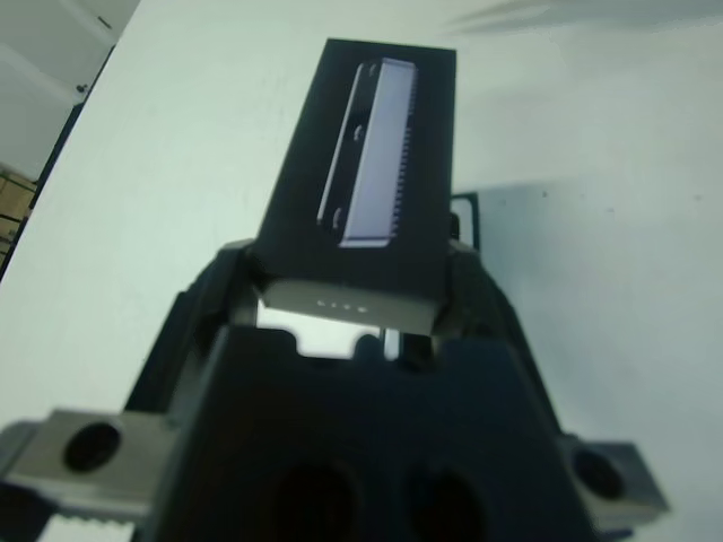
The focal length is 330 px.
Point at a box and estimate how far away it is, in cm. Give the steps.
Position in the image: (350, 247)
Edge pixels: (279, 176), (449, 193)
Size in the image = sqrt((449 - 279)**2 + (193 - 176)**2) = 171 px
Physical size ~ 5.4 cm
Depth = focal length * physical size / size in the image = 330 * 5.4 / 171 = 10.4 cm
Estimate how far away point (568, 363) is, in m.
0.151
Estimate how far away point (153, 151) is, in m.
0.323
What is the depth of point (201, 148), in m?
0.301
